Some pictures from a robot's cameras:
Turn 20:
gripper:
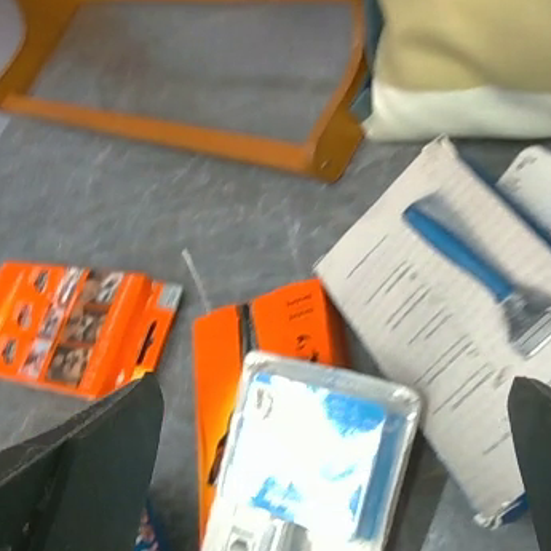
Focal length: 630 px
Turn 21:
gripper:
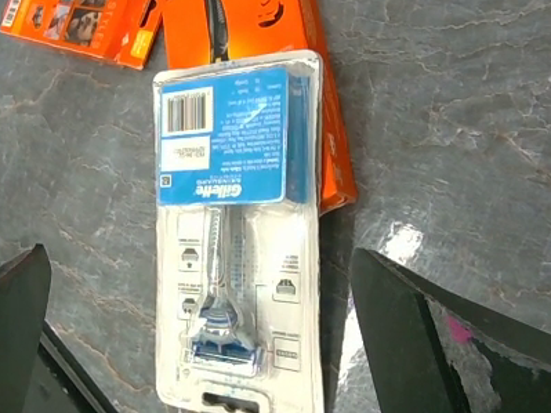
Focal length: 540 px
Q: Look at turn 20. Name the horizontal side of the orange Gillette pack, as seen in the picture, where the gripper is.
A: right
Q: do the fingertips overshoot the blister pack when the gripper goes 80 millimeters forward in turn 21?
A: no
